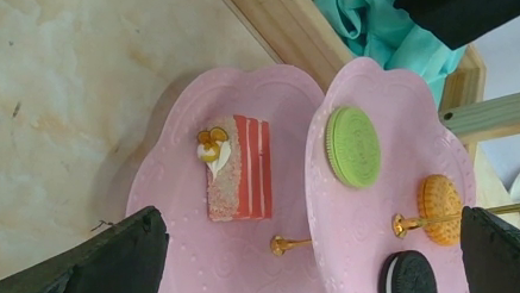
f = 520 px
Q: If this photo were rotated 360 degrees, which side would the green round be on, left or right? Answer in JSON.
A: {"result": "right"}
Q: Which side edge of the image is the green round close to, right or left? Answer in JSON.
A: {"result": "right"}
